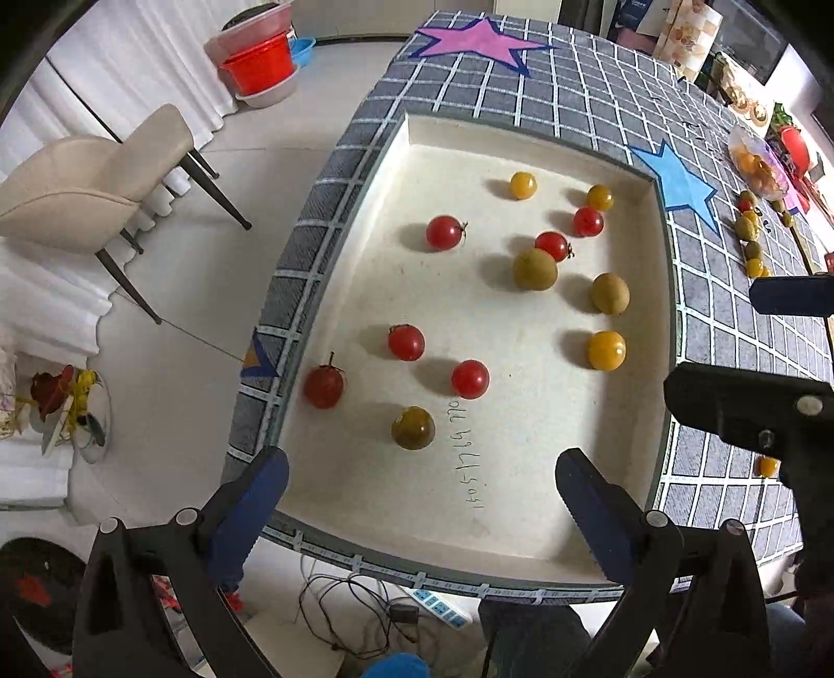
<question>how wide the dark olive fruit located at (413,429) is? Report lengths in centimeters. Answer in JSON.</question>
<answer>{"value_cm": 2.1}</answer>
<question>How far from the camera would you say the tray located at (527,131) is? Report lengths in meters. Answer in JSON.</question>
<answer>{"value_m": 0.188}</answer>
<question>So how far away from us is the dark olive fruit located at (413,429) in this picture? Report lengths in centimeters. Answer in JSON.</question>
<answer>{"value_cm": 16.0}</answer>
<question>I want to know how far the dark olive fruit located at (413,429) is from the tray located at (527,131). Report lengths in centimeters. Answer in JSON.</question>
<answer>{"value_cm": 22.3}</answer>
